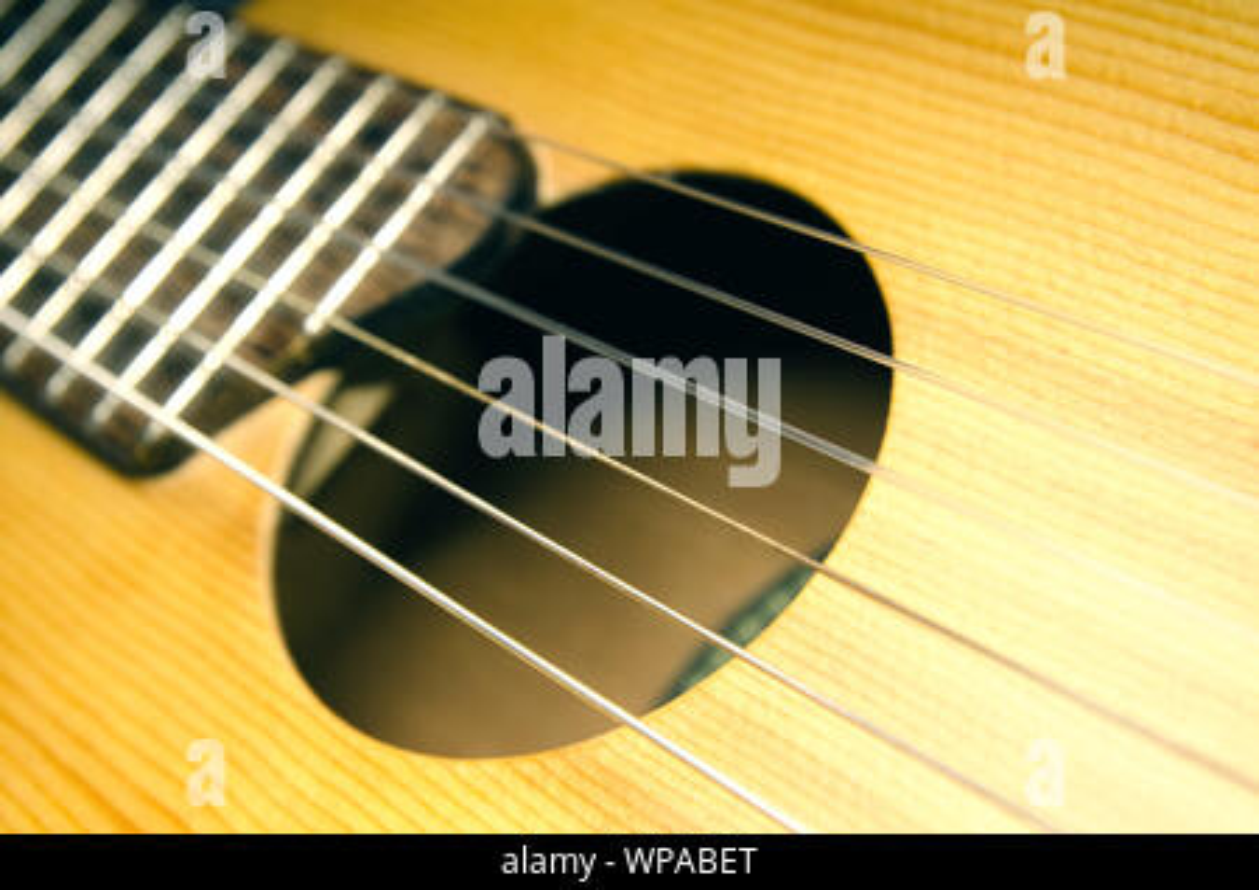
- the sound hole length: 8.8 cm
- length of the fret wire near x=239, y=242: 5.7 cm
